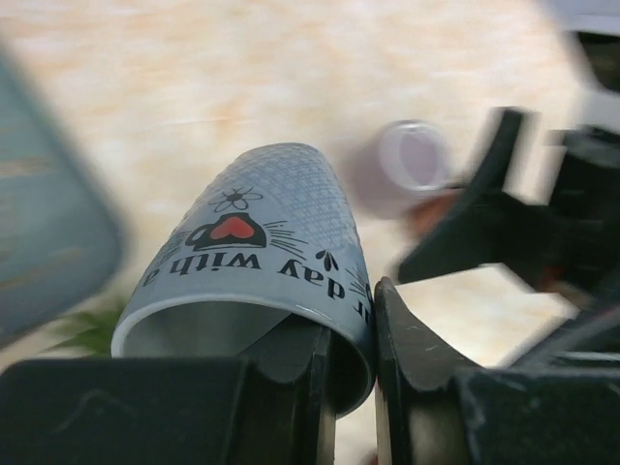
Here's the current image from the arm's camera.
Find the distance between the grey-blue mug at pixel (256, 218) and the camera. I need it in metres.
0.117
What's the extra depth of point (349, 267) beyond point (315, 349) in metres?
0.036
For this image, is point (361, 284) less than 0.067 m away from the camera?
No.
Estimate the camera's range to point (588, 137). I need it in metres.
0.204
I'd like the distance from the camera to point (141, 316). I need it in metres.
0.102
